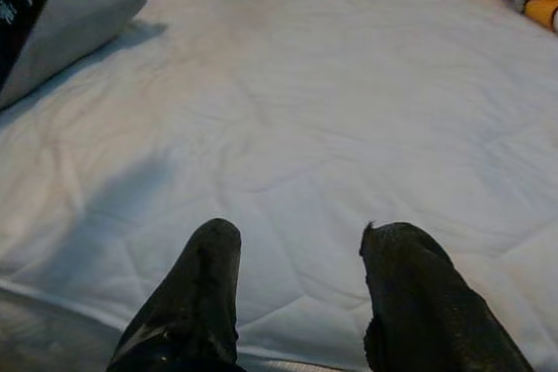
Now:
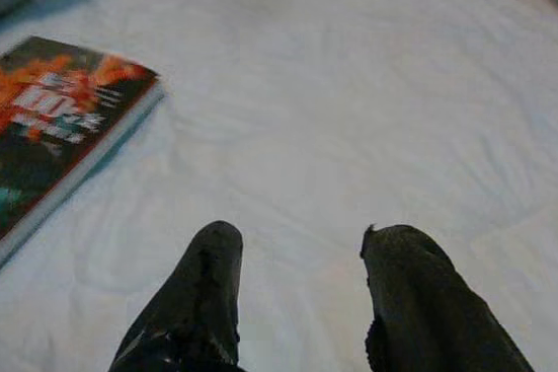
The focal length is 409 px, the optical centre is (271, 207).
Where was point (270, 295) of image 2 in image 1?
[353, 186]
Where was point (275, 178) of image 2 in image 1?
[336, 124]
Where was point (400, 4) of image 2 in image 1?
[395, 17]
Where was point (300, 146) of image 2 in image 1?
[347, 105]
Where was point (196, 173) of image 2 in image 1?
[279, 126]
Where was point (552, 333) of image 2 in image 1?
[551, 187]
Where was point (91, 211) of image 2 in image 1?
[211, 153]
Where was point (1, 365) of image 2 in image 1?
[172, 248]
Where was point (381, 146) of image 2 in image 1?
[405, 100]
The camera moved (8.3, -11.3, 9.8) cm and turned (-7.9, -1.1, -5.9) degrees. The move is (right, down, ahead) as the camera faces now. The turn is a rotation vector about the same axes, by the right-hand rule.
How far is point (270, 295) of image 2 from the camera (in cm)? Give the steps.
Same point in image 1: (353, 186)
Lens distortion: small
Corrected for the turn = (353, 186) rotated by (7.9, 1.1, 5.9) degrees = (367, 138)
Disparity in y = 138 − 295 = -157 px
Pixels from centre = 138 − 207 = -69 px
Depth = (focal length × move down − pixels from centre × move ahead) / disparity = (409 × (-11.3) − (-69) × 9.8) / (-157) = (-4621.7 − (-676.2)) / (-157) = -3945.5 / (-157) = 25.1 cm
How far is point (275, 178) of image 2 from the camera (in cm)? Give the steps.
Same point in image 1: (336, 124)
Lens distortion: small
Corrected for the turn = (336, 124) rotated by (7.9, 1.1, 5.9) degrees = (358, 71)
Disparity in y = 71 − 178 = -107 px
Pixels from centre = 71 − 207 = -136 px
Depth = (focal length × move down − pixels from centre × move ahead) / disparity = (409 × (-11.3) − (-136) × 9.8) / (-107) = (-4621.7 − (-1332.8)) / (-107) = -3288.9 / (-107) = 30.7 cm
